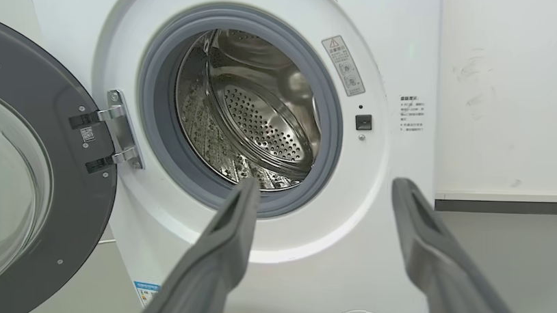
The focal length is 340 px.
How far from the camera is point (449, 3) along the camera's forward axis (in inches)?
33.59

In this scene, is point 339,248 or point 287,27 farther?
point 339,248

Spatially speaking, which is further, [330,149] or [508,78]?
[508,78]

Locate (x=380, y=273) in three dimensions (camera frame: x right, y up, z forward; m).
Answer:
(0.164, -0.191, 0.531)

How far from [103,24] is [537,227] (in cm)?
116.3

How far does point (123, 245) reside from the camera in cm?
71.1

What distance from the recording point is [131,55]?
1.850 ft

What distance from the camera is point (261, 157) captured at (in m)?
0.973

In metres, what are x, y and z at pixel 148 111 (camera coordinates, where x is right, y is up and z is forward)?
(-0.214, 0.074, 0.596)

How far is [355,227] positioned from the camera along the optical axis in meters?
0.512

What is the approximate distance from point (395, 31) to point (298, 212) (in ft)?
1.030

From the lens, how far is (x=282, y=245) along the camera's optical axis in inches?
23.41

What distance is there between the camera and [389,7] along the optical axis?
38.6 centimetres

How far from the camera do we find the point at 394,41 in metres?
0.396

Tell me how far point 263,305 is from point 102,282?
614mm

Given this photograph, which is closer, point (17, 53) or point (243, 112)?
point (17, 53)

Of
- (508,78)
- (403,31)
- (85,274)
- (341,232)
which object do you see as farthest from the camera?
(85,274)

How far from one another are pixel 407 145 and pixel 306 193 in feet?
0.590

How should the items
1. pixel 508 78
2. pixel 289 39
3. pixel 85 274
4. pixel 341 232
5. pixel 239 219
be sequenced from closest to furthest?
pixel 239 219
pixel 289 39
pixel 341 232
pixel 508 78
pixel 85 274

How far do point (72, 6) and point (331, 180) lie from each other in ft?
1.517

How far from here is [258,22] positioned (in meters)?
0.467

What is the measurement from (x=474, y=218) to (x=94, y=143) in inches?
40.94

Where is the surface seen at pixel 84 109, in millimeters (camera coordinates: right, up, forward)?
(-296, 72, 557)
